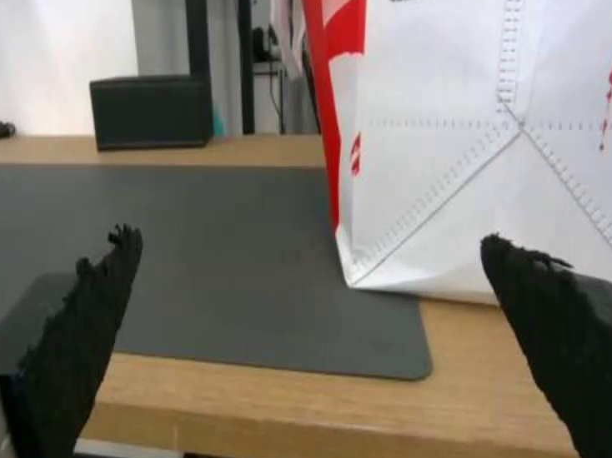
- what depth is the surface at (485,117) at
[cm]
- 26.2cm
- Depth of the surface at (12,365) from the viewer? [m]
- 0.069m
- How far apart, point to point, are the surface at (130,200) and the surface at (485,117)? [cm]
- 41.1cm
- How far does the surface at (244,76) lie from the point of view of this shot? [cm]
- 148.7cm
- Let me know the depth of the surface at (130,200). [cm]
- 50.0cm
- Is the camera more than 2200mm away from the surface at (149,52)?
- No
